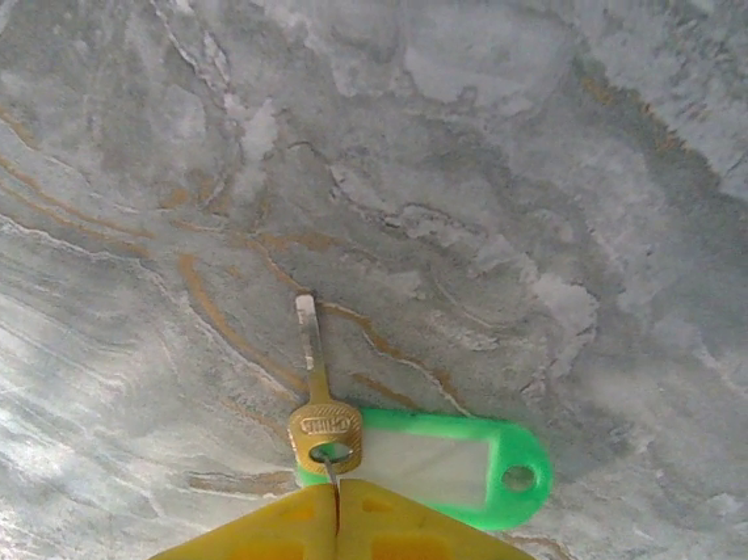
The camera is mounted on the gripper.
Shove the brass key @ (324, 429) toward the green plastic tag @ (479, 471): does it go left or right in this picture?

Right.

If the green plastic tag @ (479, 471) is handed over to where the brass key @ (324, 429) sits, which way does it travel in the image, right or left?

Left.

